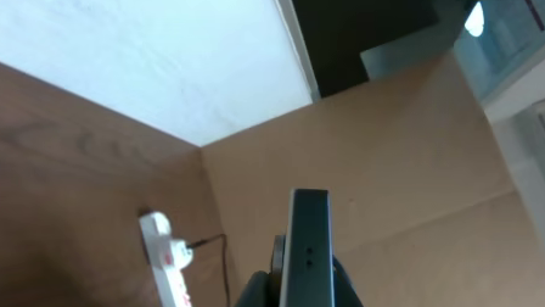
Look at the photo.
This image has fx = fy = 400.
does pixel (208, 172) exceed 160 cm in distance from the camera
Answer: no
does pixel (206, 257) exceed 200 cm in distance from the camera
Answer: no
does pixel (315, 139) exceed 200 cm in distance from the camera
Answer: no
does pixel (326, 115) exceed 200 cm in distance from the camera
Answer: no
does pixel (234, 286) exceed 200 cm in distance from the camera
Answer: no
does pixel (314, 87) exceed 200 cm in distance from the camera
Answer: no
